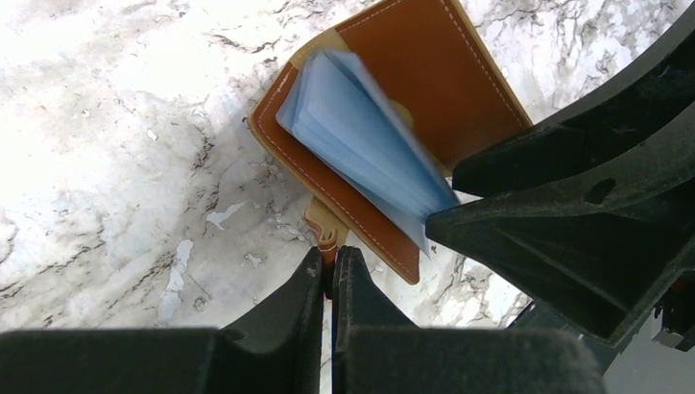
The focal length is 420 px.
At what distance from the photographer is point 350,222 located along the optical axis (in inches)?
6.61

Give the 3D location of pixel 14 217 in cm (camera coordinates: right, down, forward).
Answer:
(-11.9, 0.7, 14.9)

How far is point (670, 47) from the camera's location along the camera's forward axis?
12.5 centimetres

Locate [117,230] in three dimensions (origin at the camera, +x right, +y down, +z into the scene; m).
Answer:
(-0.091, 0.013, 0.165)

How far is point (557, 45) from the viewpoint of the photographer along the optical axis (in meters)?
0.312

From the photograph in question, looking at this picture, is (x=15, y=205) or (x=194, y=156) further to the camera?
(x=194, y=156)

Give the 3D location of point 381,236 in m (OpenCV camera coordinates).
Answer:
(0.015, 0.017, 0.178)

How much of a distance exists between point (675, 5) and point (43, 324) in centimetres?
56.7

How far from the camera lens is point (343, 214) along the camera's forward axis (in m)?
0.166

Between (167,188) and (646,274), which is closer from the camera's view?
(646,274)

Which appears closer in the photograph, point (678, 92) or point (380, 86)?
point (678, 92)

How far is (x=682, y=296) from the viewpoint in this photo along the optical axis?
0.132 meters

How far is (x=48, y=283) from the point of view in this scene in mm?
154

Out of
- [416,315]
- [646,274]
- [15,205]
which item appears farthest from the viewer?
[416,315]

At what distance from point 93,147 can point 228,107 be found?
0.056m

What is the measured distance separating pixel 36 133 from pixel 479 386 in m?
0.176

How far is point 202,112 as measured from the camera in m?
0.180

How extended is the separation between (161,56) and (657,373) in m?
0.538

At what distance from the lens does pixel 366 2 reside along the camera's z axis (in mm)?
221

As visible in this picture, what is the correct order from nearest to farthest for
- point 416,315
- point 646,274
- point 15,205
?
1. point 646,274
2. point 15,205
3. point 416,315

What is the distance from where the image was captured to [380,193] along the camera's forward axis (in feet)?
0.557

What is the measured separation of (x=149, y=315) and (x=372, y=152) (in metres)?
0.115

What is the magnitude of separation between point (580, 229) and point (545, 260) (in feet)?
0.057
